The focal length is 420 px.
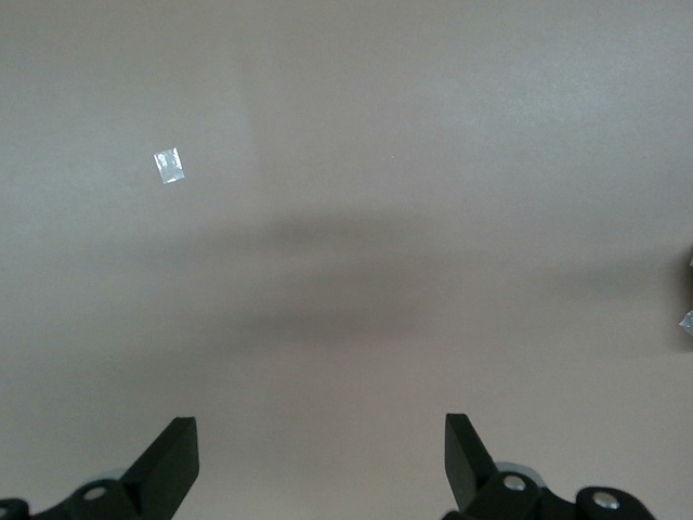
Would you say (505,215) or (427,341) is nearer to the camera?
(505,215)

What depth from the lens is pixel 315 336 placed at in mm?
437

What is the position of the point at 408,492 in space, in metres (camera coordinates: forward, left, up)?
(0.468, -0.066, -0.256)

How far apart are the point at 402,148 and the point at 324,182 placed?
0.08 meters

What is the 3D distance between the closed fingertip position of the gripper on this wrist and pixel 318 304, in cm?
26.6

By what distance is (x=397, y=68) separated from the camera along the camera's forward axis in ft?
1.21

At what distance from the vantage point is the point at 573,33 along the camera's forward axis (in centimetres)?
34.8

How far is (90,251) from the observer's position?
17.45 inches

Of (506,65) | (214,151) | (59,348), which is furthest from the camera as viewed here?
(59,348)

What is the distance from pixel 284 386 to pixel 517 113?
0.35 m

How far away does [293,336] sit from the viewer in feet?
1.44

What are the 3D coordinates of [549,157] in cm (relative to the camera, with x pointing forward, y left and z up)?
(37.2, -17.8, 9.6)

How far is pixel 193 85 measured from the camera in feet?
1.28

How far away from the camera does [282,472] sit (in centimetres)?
48.1

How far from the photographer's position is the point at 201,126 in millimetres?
400

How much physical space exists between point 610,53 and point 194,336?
0.47 meters

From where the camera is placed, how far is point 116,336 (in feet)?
1.52

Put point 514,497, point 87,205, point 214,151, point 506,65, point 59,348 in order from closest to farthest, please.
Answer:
point 514,497
point 506,65
point 214,151
point 87,205
point 59,348

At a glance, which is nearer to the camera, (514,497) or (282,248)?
(514,497)

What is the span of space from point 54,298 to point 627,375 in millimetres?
608

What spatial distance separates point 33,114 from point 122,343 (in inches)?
9.91

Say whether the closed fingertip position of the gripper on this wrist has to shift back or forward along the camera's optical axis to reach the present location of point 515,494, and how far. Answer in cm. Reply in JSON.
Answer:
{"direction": "back", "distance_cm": 6.5}

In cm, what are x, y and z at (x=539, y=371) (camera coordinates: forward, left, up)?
(41.9, -19.1, -10.7)

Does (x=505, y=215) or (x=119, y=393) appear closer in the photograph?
(x=505, y=215)

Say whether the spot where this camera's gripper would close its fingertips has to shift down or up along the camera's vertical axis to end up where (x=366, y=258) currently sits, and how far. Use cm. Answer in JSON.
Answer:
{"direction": "up", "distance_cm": 6.8}

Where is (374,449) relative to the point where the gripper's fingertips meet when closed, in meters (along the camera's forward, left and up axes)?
(0.296, -0.037, -0.140)

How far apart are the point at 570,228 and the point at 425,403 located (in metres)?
0.23
